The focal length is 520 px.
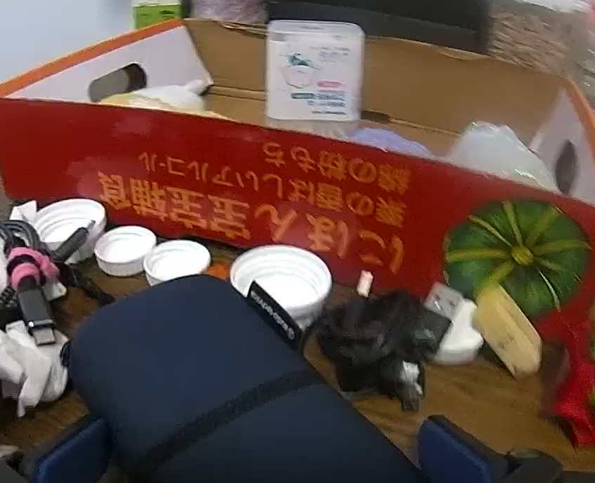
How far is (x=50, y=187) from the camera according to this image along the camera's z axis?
0.275 metres

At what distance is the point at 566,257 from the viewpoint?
187 millimetres

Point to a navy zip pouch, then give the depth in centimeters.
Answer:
[237, 397], 14.1 centimeters

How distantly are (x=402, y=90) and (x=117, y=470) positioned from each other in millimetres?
352

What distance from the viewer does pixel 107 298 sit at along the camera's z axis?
21.9 cm

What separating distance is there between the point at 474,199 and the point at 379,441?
0.102 meters

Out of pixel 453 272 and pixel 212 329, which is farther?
pixel 453 272

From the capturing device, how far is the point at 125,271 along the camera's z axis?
0.780 feet

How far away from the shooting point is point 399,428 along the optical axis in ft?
0.575

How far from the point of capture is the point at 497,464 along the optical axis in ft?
0.316

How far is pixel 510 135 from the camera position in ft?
0.830

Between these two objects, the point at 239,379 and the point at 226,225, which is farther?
the point at 226,225

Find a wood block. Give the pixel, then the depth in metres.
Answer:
[511,327], 0.191 metres

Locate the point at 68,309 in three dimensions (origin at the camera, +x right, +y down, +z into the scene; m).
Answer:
(-0.103, 0.029, 0.218)

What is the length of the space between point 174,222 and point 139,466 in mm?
143

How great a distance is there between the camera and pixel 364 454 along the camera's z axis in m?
0.125

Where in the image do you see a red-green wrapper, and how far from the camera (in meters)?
(583, 394), 0.164 meters

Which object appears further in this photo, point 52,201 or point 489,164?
point 52,201

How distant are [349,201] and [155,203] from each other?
0.099 metres

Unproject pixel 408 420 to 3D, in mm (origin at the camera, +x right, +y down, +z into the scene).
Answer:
(41, 64, 179)
